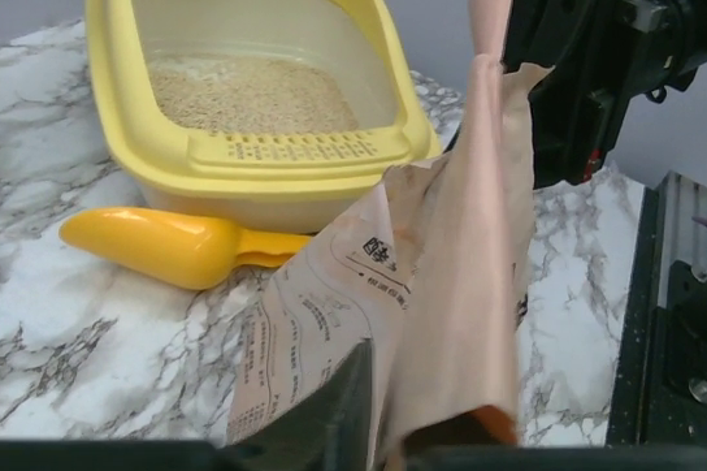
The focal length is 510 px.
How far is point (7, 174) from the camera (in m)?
0.420
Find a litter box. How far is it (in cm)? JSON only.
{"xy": [165, 35], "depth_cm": 57.1}
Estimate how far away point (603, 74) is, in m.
0.244
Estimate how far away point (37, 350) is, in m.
0.336
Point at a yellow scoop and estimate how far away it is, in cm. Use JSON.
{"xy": [186, 250], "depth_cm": 36.3}
